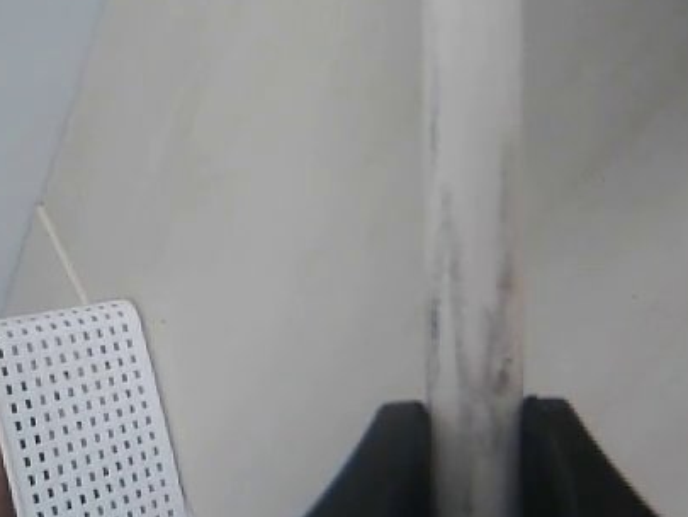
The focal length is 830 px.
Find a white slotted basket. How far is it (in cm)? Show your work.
Position in the image: (70, 380)
Edges: (16, 506), (176, 467)
Span in the image = sqrt((176 - 16)**2 + (506 - 467)**2) = 165 px
Actual span ~ 8.9 cm
Depth = focal length * actual span / span in the image = 830 * 8.9 / 165 = 44.8 cm
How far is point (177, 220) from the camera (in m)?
0.477
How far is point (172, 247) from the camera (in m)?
0.485
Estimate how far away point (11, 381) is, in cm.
44.9
